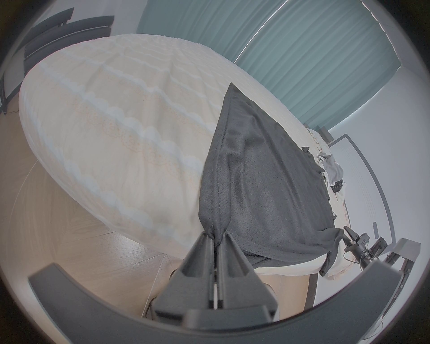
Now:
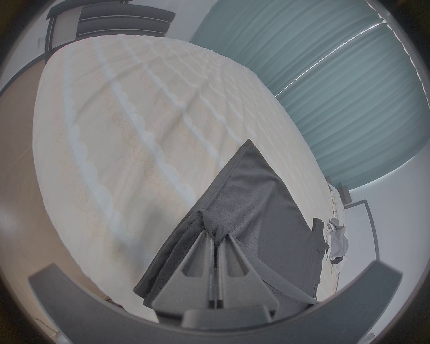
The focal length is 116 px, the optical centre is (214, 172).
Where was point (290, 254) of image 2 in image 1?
[292, 165]
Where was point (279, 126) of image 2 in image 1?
[245, 83]
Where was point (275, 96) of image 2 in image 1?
[234, 62]
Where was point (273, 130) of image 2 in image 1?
[241, 85]
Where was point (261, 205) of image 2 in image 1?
[253, 126]
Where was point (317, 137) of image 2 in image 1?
[283, 90]
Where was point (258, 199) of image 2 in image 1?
[248, 122]
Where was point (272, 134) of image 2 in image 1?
[241, 88]
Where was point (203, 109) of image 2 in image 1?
[182, 73]
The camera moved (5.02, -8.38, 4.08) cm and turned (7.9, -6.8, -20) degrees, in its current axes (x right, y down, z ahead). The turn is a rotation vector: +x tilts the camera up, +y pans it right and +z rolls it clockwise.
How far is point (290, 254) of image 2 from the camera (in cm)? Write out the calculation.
Same point in image 1: (292, 165)
Lens distortion: too large to triangulate
Depth ≈ 18.5 cm
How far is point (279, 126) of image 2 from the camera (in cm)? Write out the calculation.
Same point in image 1: (245, 83)
Lens distortion: too large to triangulate
Depth ≈ 47.2 cm
